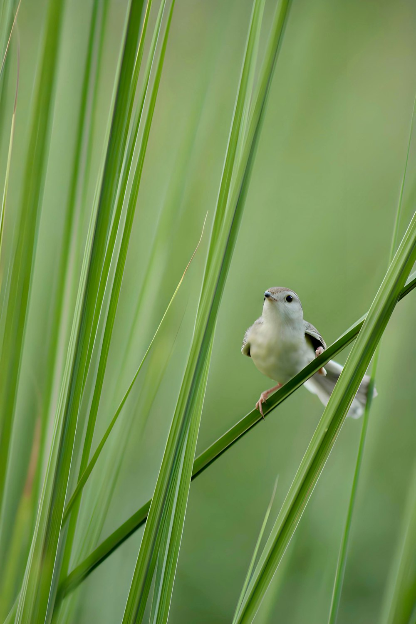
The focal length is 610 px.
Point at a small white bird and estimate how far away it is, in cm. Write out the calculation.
Location: (292, 350)
Opposite edges: (261, 315), (355, 417)
Span in pixels = √((355 − 261)² + (417 − 315)²) = 139 px
Physical span ≈ 8.2 cm
Distance = focal length × physical span / span in pixels = 610 × 8.2 / 139 = 36.0 cm
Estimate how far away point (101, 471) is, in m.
0.267
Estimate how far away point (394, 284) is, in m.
0.193
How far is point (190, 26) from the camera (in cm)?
49.4
